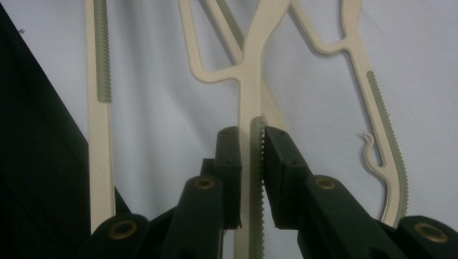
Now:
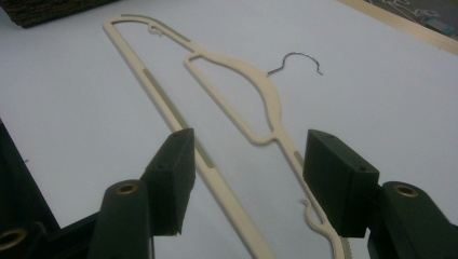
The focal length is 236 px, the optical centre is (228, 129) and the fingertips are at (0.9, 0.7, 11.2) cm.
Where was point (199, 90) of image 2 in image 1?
out of view
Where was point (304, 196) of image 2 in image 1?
[366, 130]
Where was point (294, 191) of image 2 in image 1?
[356, 121]
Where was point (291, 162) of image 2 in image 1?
[361, 84]
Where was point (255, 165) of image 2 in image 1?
[314, 81]
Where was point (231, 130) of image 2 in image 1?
[289, 28]
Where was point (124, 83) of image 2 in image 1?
out of view
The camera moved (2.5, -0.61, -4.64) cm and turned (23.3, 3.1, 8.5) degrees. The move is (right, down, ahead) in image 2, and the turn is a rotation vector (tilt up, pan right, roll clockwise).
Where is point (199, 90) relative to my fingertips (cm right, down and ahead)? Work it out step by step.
In image 1: out of view, so can't triangulate
Depth: about 26.6 cm
Right of the camera = (x - centre x) * depth / focal length = (199 - 228) * 26.6 / 236 = -3.3 cm
Down from the camera = (y - centre y) * depth / focal length = (90 - 129) * 26.6 / 236 = -4.4 cm
From the fingertips = (right, down, depth) - fingertips = (-3.3, -4.4, 26.6) - (0.9, 0.7, 11.2) = (-4.2, -5.1, 15.4) cm
Between the fingers? no
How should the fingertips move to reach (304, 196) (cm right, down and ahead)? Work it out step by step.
In image 1: (366, 130)
Lens distortion: small
Without the rotation = (366, 130) rotated by (-23.3, -3.1, -8.5) degrees = (364, 208)
Disparity in x = 364 - 304 = 60 px
Pixels from centre = 364 - 228 = 136 px
Depth = (focal length * move right - pixels from centre * move ahead) / disparity = (236 * 2.5 - 136 * (-4.64)) / 60 = (590 - (-631.04)) / 60 = 1221.04 / 60 = 20.4 cm
Right of the camera = (x - centre x) * depth / focal length = (304 - 228) * 20.4 / 236 = 6.6 cm
Down from the camera = (y - centre y) * depth / focal length = (196 - 129) * 20.4 / 236 = 5.8 cm
From the fingertips = (right, down, depth) - fingertips = (6.6, 5.8, 20.4) - (0.9, 0.7, 11.2) = (5.7, 5.1, 9.2) cm
Between the fingers? no
